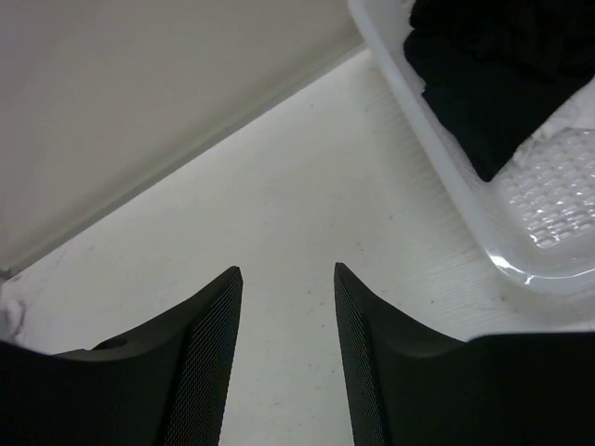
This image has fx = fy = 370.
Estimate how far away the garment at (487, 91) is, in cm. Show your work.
Physical span ~ 12.7 cm
Endpoints: (423, 91), (575, 91)
Span in the image = 575 - 423 = 152 px
Depth = focal length * physical span / span in the image = 370 * 12.7 / 152 = 30.9 cm
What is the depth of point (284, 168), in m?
0.482
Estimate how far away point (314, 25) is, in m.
0.457
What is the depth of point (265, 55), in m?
0.480
